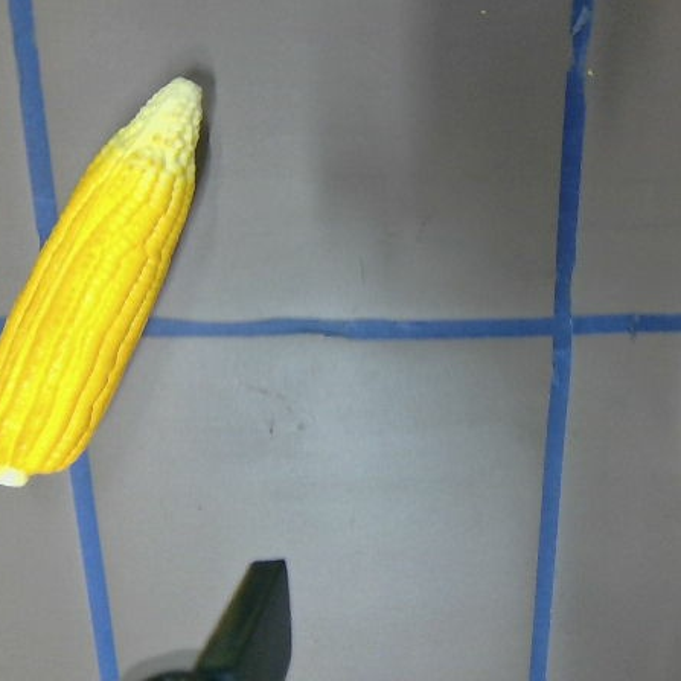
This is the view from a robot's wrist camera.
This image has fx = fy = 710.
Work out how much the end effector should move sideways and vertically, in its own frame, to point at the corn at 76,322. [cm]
15.8 centimeters to the left, 4.2 centimeters up
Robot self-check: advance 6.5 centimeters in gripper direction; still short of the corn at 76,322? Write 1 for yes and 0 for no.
1
